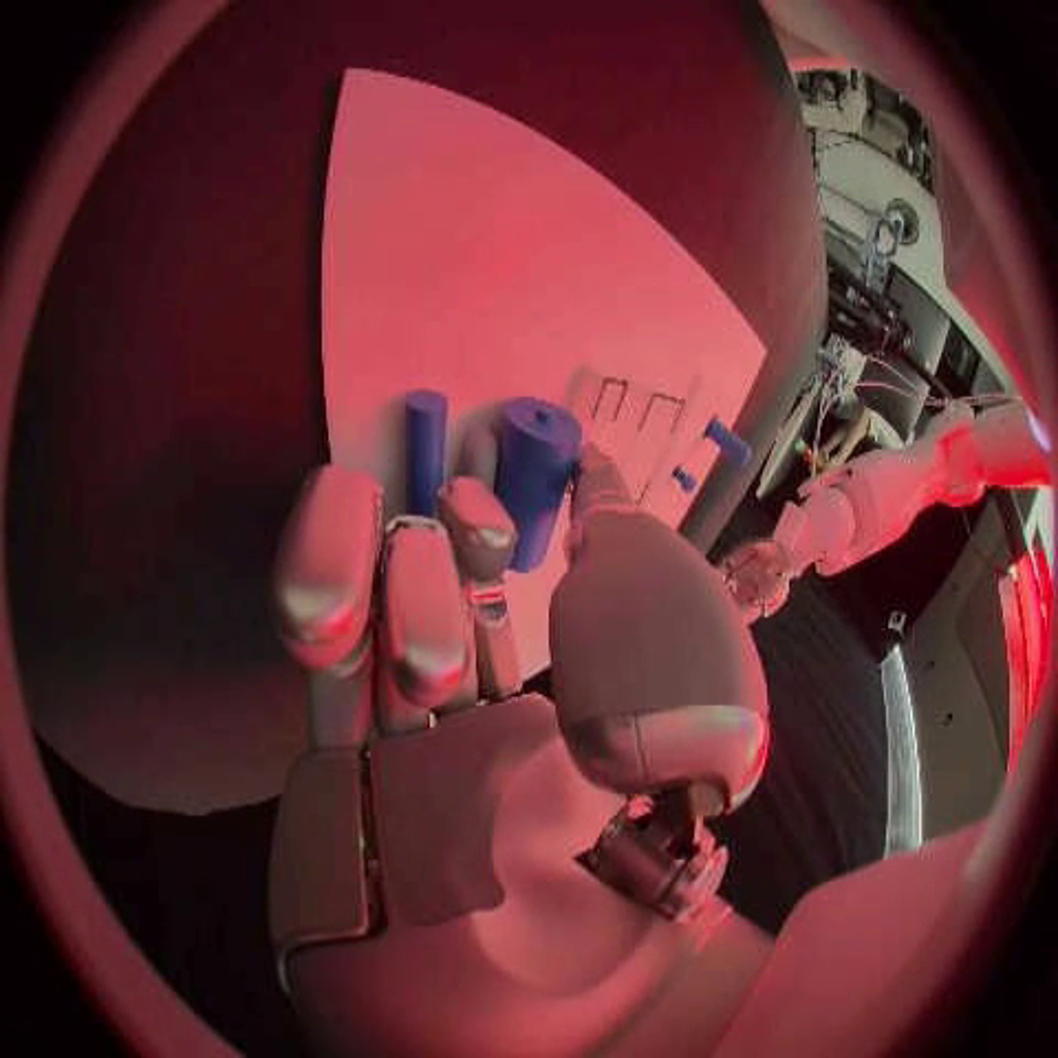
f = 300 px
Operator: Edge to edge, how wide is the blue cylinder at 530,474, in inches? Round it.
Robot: Maybe 1 in.
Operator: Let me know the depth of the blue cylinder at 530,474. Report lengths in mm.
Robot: Around 111 mm.
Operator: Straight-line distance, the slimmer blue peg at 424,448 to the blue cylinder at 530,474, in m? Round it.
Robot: The distance is about 0.04 m.
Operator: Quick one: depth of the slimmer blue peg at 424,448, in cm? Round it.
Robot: 9 cm, roughly.
